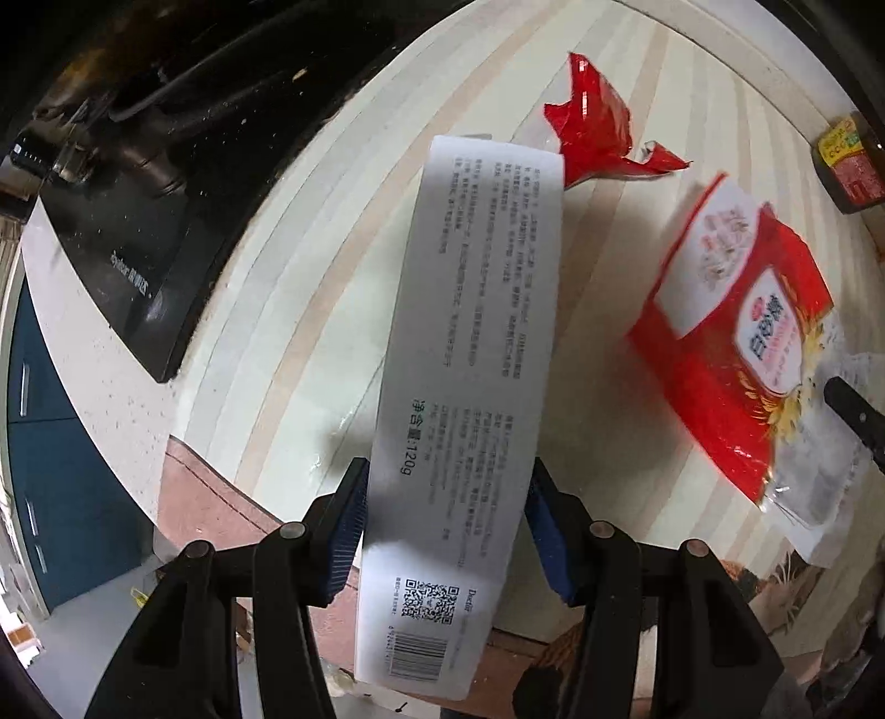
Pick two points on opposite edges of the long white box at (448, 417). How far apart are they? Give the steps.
Actual size ≈ 4.7 cm
Endpoints: (377, 406), (538, 431)
Apparent size = √((538 − 377)² + (431 − 406)²) = 163 px
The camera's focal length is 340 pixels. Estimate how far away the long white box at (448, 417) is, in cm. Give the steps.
Distance from the camera = focal length × actual size ÷ apparent size = 340 × 4.7 ÷ 163 = 9.8 cm
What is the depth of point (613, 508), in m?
0.13
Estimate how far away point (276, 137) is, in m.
0.14
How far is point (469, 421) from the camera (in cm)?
9.5
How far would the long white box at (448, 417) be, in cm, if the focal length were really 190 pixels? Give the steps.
Distance from the camera = focal length × actual size ÷ apparent size = 190 × 4.7 ÷ 163 = 5.5 cm
